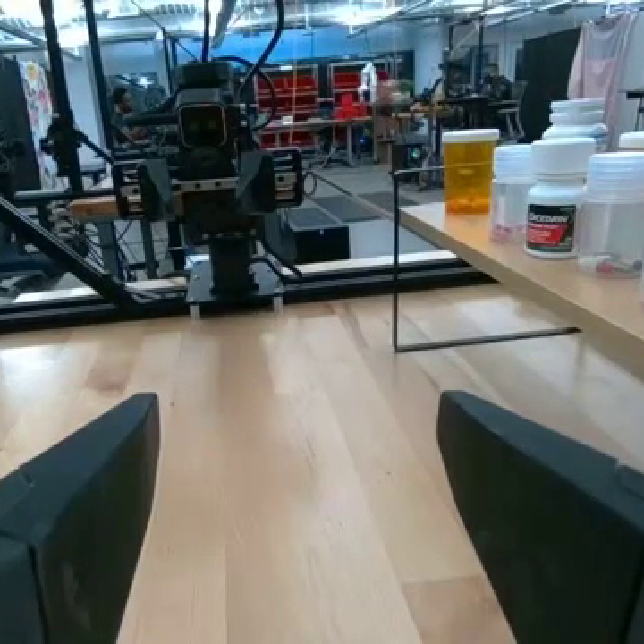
1. Gripper-frame vertical error to the small bottle seen at [559, 154]?
A) down: 2.9 cm
B) up: 2.9 cm
B
2. What's the sideways correction so the jaws line up with the small bottle seen at [559, 154]?
A) right: 16.8 cm
B) left: 16.8 cm
A
3. Approach-axis distance from fingertips to the small bottle seen at [559, 154], please.
A) 45.3 cm
B) 26.1 cm
C) 15.0 cm
B
